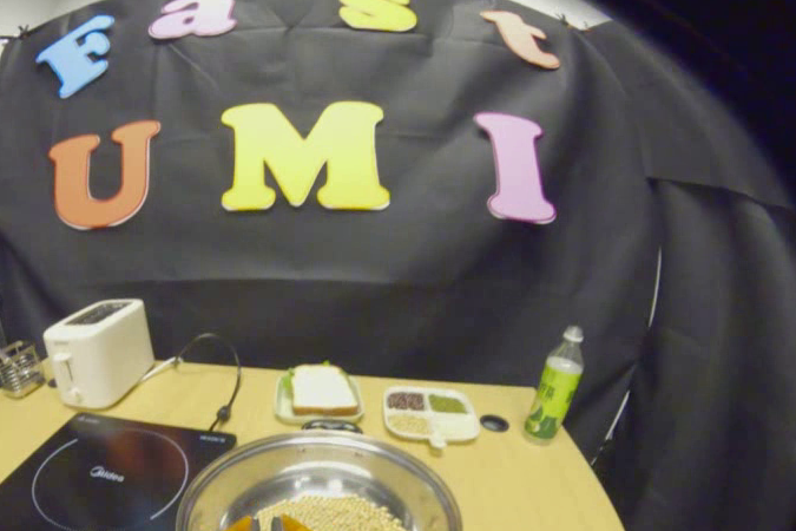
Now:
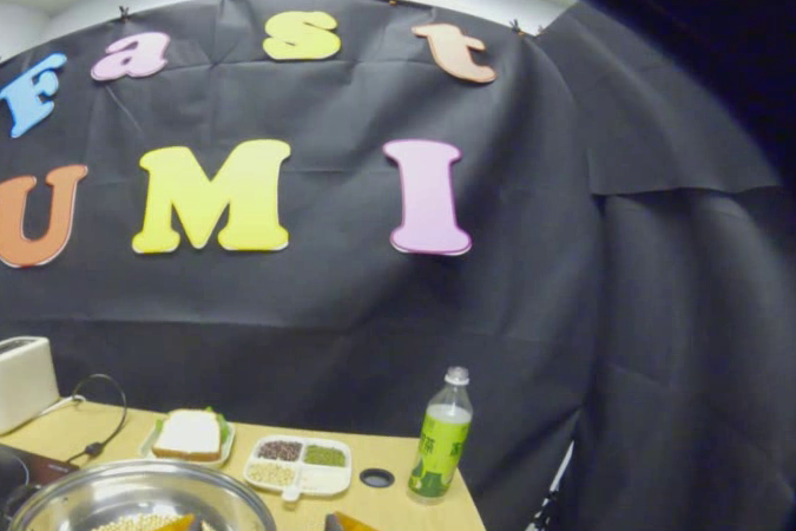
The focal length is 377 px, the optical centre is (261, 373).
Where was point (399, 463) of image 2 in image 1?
[508, 409]
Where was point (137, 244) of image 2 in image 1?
[227, 201]
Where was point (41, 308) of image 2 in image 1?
[118, 270]
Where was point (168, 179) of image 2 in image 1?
[256, 136]
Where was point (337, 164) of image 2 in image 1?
[430, 131]
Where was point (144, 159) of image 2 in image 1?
[226, 115]
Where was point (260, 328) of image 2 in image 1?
[363, 285]
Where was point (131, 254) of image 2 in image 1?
[220, 212]
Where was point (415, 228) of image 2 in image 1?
[509, 196]
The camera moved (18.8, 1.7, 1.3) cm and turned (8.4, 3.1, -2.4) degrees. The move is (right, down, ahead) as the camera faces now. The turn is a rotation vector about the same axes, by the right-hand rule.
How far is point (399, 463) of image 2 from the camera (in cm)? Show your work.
In image 1: (508, 409)
Lens distortion: too large to triangulate
Depth by eye ~ 57.7 cm
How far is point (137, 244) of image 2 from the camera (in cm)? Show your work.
In image 1: (227, 201)
Lens distortion: too large to triangulate
Depth by eye ~ 79.1 cm
